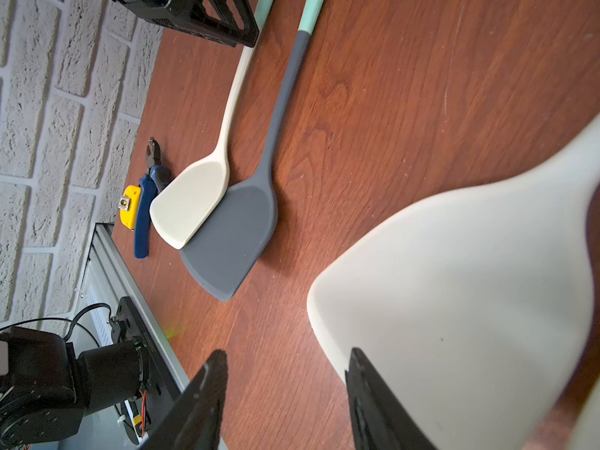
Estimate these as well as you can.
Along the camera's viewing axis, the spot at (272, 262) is 21 centimetres out.
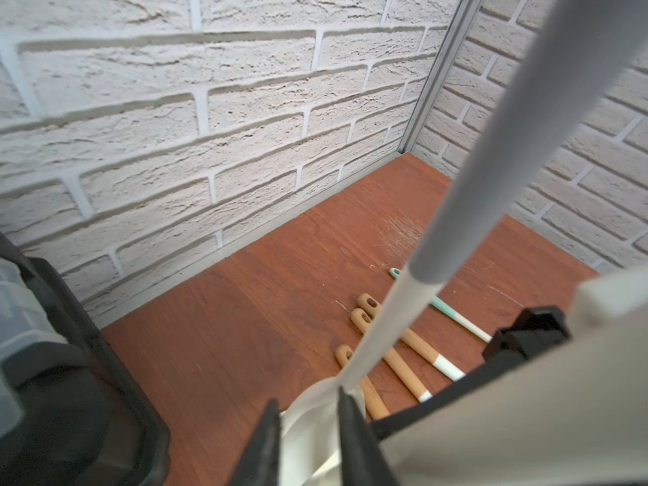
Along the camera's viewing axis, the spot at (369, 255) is 47 centimetres out.
